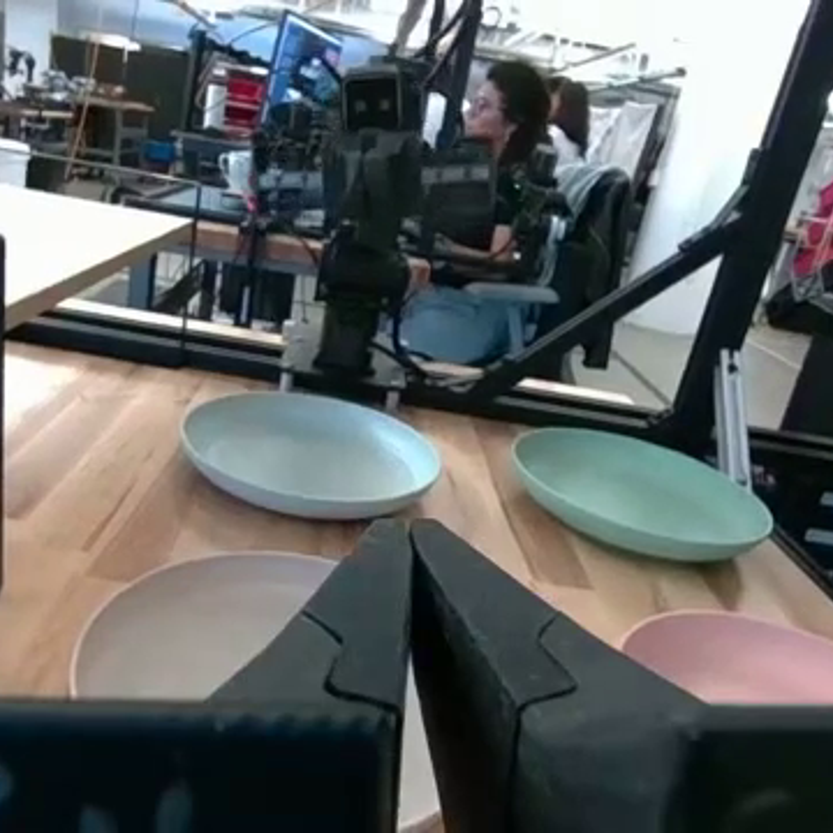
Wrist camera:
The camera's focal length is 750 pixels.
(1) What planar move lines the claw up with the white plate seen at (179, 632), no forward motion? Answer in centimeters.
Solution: Left: 9.4cm, down: 17.3cm
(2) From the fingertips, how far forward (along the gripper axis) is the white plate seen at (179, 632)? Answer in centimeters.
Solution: 22.1cm
